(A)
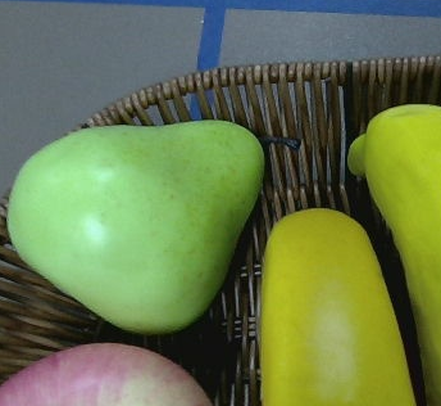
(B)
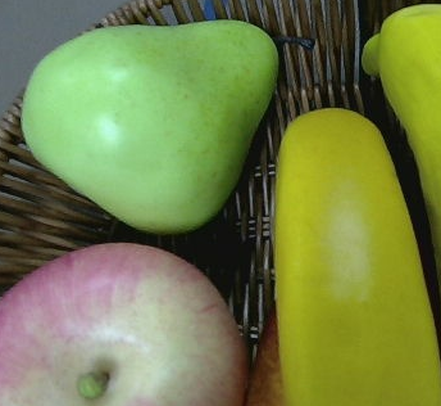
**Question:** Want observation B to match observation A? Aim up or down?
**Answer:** up

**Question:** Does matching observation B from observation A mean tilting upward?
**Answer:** no

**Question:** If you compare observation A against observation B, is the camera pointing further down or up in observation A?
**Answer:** up

